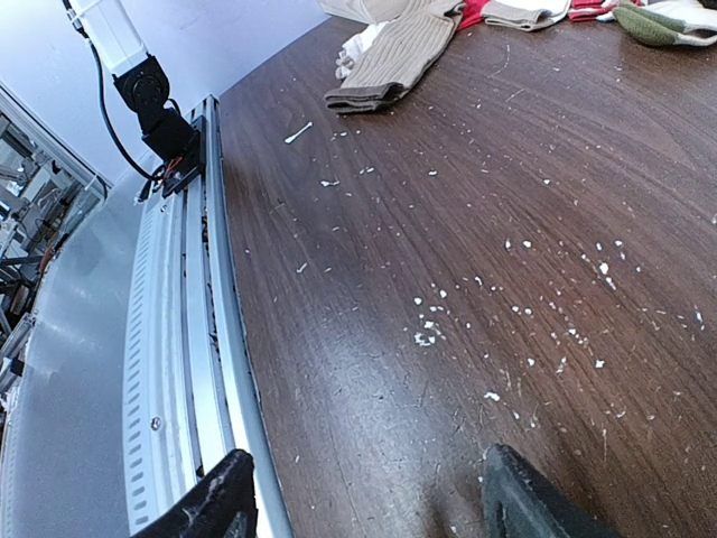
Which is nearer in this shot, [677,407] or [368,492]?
[677,407]

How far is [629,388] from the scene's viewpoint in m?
0.12

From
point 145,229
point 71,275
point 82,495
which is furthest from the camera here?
point 71,275

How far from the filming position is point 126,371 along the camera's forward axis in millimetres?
276

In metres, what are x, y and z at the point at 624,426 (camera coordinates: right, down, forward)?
(0.097, 0.060, 0.110)

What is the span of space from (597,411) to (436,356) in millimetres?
75

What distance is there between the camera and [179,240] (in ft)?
1.15

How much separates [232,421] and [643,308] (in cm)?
21.7

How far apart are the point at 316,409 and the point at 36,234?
4.422 feet

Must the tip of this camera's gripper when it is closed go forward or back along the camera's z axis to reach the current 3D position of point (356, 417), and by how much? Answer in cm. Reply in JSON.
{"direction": "forward", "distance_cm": 7.5}

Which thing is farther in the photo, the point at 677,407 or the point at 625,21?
the point at 625,21

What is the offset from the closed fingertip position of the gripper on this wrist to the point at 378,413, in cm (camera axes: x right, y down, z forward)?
(0.5, 1.2, 7.1)

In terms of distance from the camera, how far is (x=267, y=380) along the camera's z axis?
0.20 meters

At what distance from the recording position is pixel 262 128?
0.40 m

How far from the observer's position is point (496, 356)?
5.97 inches

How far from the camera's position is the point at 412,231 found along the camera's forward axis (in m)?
0.21

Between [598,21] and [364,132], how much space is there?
23.5 cm

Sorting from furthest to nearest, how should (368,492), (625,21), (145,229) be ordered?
(145,229)
(625,21)
(368,492)

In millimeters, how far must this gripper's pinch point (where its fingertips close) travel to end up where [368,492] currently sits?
68

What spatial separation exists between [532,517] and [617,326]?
10.3cm

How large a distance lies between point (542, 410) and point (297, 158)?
10.84 inches

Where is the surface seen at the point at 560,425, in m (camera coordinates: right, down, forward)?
(0.075, 0.061, 0.123)

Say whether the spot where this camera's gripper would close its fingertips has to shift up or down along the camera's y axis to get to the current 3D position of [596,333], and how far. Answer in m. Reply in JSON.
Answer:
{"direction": "up", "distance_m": 0.027}

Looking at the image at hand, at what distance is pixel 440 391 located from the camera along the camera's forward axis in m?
0.15

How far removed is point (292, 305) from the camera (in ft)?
0.74

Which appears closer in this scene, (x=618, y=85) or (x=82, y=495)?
(x=618, y=85)

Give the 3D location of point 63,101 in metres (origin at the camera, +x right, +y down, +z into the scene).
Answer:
(-0.559, -0.306, 0.507)
